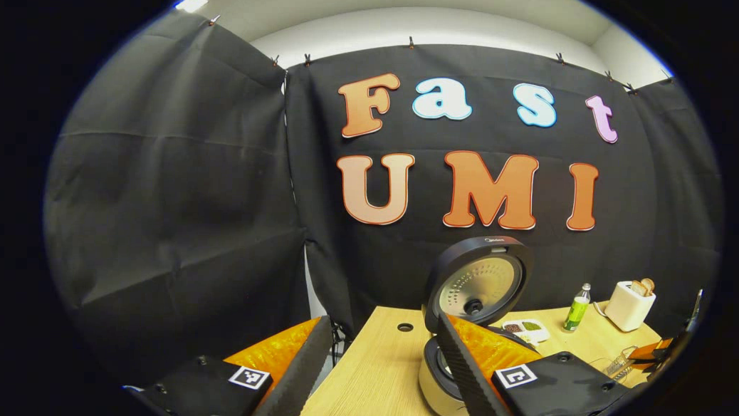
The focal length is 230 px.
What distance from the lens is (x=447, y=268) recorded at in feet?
1.180

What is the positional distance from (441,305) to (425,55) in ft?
3.611

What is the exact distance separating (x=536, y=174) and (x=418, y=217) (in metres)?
0.509

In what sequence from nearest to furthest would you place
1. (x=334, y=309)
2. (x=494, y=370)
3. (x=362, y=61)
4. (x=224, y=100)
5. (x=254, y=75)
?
(x=494, y=370) < (x=224, y=100) < (x=254, y=75) < (x=362, y=61) < (x=334, y=309)

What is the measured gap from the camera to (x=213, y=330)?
48.5 centimetres

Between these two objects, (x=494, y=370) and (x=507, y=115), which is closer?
(x=494, y=370)

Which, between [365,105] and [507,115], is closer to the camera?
[507,115]

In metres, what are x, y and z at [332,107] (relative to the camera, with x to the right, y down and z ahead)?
(-0.178, -0.537, 0.964)

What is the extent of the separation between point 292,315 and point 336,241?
46.0 cm

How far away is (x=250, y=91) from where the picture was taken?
2.570 feet

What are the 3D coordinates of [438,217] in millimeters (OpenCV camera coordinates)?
(263, 40, 833)

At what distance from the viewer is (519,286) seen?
15.55 inches

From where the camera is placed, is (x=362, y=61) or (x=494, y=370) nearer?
(x=494, y=370)

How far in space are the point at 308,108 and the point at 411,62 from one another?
55.8 cm

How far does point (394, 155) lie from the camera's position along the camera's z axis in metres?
0.877

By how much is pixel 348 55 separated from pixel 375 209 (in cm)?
91.5

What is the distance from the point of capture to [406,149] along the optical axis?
2.826 ft

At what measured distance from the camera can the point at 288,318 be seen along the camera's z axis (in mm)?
853

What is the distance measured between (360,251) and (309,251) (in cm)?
26.7

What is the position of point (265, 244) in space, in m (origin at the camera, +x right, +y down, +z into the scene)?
(-0.413, 0.158, 0.822)

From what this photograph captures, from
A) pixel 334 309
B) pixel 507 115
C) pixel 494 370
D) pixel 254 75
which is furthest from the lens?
pixel 334 309

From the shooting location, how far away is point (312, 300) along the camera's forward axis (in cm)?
105.9

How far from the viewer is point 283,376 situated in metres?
0.068
